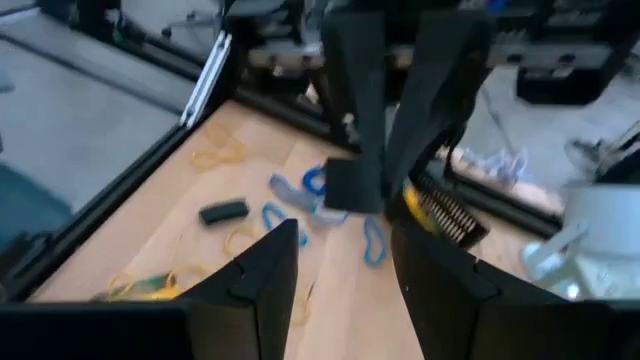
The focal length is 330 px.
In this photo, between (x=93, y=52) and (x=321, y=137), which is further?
(x=93, y=52)

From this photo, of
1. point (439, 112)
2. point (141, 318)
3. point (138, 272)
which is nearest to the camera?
point (141, 318)

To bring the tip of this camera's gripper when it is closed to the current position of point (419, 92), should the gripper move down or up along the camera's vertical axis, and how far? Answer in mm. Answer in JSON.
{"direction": "up", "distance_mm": 53}

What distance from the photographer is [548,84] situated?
0.546 ft

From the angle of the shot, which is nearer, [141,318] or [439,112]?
[141,318]

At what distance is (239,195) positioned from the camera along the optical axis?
0.431 m

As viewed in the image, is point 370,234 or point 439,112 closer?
point 439,112

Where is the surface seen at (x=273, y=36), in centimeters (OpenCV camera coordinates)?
(-2.5, -8.0, 18.2)

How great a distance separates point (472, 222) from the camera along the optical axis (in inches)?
19.07

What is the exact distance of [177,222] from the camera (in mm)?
371

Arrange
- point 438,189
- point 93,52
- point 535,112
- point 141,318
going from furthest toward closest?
point 535,112
point 93,52
point 438,189
point 141,318

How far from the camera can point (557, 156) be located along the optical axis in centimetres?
315.5

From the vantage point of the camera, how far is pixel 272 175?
47.8 cm

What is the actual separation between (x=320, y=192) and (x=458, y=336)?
16.46 inches

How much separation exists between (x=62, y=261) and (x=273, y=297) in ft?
1.097

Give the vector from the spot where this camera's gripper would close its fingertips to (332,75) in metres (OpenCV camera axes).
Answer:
(-0.004, -0.070, 0.052)

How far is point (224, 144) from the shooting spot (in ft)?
1.611

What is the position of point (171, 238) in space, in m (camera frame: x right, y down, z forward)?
(-0.161, 0.066, 0.355)

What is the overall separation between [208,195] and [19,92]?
172.2 centimetres

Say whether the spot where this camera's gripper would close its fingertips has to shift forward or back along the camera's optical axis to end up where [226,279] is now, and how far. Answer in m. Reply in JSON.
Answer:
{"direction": "back", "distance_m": 0.044}

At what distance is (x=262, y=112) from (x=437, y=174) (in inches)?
13.27

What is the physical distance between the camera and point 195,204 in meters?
0.397

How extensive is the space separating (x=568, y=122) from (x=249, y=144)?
4655 mm

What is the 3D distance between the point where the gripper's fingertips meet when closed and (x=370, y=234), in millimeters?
364

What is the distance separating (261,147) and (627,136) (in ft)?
16.534

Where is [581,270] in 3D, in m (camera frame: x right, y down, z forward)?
(0.257, 0.090, 0.315)

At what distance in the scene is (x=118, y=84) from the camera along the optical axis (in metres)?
1.760
